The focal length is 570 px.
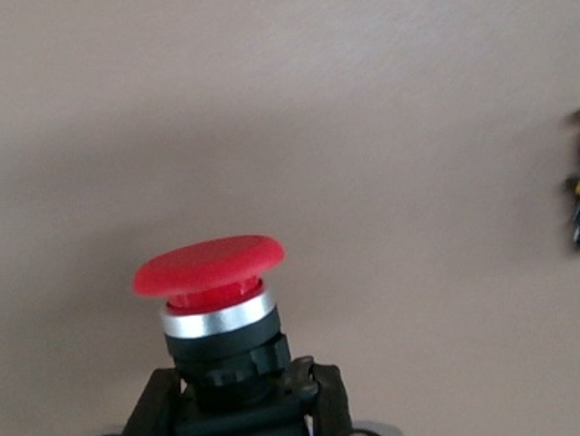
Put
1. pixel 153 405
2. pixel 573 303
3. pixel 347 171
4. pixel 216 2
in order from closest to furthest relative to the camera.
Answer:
pixel 153 405, pixel 216 2, pixel 347 171, pixel 573 303

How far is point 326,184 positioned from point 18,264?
169mm

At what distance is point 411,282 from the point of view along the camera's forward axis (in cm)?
31.1

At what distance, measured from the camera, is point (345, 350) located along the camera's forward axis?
318mm

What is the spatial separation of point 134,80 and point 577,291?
10.38 inches

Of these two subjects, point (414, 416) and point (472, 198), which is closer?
point (472, 198)

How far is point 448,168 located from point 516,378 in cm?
12.9

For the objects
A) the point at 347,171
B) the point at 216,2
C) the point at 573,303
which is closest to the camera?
the point at 216,2

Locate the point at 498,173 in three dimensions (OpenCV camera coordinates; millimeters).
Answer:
(110, -23, 299)

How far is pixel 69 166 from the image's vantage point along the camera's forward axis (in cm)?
28.9

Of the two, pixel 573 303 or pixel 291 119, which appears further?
pixel 573 303

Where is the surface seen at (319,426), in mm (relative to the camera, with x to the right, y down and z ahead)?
(7, 47, 131)

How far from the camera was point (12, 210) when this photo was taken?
0.961 feet

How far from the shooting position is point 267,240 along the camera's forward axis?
0.496 feet

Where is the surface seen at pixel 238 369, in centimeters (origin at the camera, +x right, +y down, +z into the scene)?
(-1.2, 3.6, 13.9)

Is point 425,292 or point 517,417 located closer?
point 425,292

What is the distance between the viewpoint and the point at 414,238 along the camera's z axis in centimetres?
30.5

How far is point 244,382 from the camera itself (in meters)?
0.141

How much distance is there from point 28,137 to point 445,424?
0.911 ft

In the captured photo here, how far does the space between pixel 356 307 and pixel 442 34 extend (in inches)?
5.90

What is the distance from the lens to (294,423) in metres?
0.139

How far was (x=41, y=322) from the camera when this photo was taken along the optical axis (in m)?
0.308

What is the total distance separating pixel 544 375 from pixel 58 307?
0.273m
